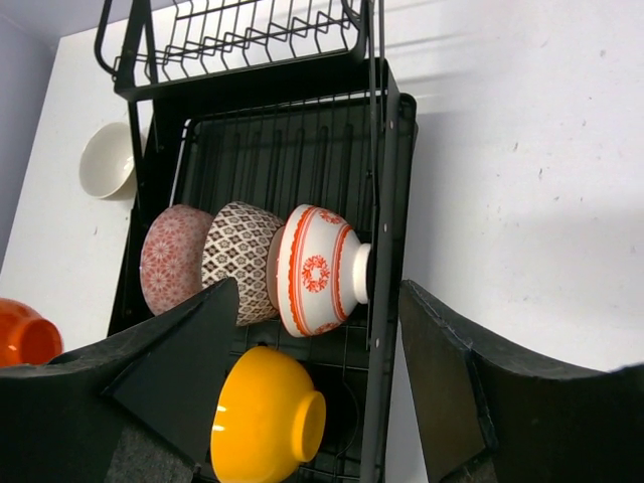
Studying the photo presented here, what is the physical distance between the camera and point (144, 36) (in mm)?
452

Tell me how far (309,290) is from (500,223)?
0.691 feet

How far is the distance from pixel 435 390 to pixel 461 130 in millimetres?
378

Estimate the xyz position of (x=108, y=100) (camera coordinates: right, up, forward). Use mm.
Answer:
(-377, 235, 665)

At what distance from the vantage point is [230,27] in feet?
1.932

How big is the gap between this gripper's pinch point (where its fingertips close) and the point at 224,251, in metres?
0.185

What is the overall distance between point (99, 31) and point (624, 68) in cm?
50.7

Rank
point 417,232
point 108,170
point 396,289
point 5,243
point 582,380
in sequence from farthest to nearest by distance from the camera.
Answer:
1. point 5,243
2. point 108,170
3. point 417,232
4. point 396,289
5. point 582,380

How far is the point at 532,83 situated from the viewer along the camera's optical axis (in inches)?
15.83

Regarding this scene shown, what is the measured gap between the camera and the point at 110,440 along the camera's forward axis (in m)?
0.066

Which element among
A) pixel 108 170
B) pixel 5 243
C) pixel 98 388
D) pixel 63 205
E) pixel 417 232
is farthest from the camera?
pixel 5 243

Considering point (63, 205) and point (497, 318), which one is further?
point (63, 205)

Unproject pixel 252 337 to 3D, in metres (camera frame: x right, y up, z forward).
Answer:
(-0.086, -0.109, 0.435)

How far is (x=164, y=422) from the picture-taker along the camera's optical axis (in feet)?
0.280

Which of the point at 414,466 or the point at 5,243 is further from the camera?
the point at 5,243

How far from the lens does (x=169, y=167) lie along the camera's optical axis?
47.3 cm

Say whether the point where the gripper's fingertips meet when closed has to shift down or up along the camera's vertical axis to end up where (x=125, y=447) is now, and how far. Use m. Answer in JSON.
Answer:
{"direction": "down", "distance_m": 0.019}

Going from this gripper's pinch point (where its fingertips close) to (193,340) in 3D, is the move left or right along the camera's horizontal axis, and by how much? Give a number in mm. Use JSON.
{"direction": "left", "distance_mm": 30}

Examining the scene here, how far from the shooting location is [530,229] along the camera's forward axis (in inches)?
14.71

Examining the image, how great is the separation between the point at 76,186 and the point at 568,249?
70.5cm

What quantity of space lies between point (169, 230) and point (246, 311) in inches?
3.99

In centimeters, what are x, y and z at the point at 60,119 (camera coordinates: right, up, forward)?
(-48.6, 21.6, 70.6)

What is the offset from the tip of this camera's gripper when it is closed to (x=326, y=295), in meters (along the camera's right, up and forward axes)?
(0.003, -0.024, 0.148)

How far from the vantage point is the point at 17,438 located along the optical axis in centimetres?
5.1

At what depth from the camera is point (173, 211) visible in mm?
368

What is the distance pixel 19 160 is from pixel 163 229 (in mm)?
611

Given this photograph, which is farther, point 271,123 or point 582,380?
point 271,123
